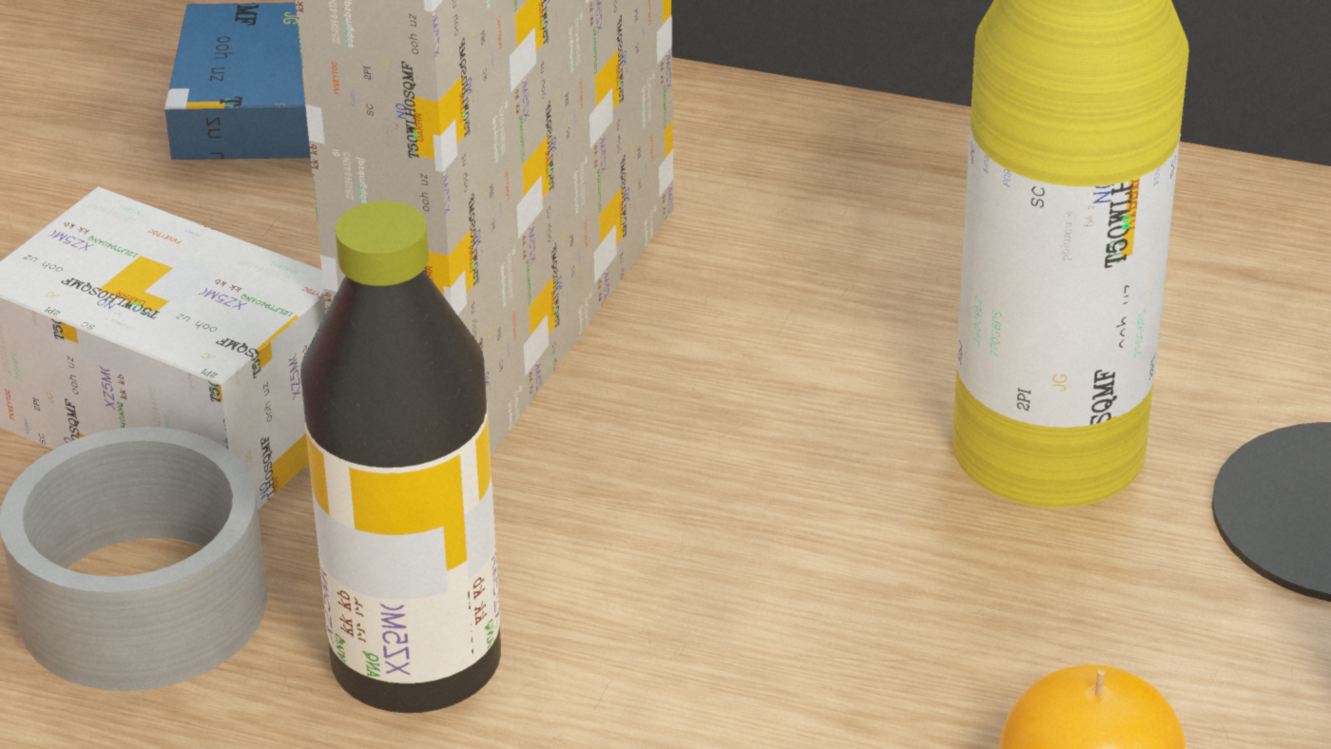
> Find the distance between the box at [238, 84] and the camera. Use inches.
The depth is 55.6 in.
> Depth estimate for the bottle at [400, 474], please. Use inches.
It's roughly 42.0 in from the lens.
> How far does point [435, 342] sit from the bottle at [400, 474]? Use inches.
About 1.9 in, straight-line.
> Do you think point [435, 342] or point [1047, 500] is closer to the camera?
The closer one is point [435, 342].
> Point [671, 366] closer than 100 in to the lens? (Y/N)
Y
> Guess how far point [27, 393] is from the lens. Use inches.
About 49.0 in.
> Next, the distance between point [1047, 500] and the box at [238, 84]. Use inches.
Straight line: 16.8 in.
